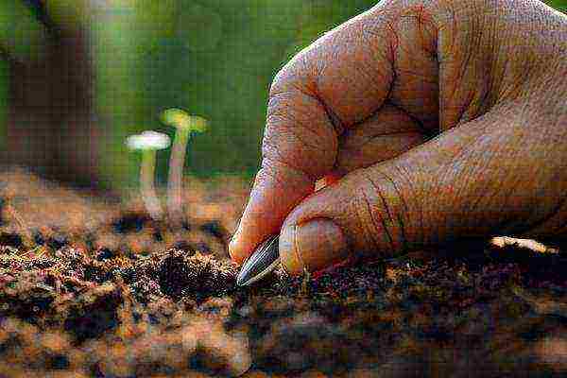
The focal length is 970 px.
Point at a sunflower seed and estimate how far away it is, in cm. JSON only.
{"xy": [260, 262], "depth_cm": 19.3}
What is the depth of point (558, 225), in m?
0.184
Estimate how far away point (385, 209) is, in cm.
18.5
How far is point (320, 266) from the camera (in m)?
0.191
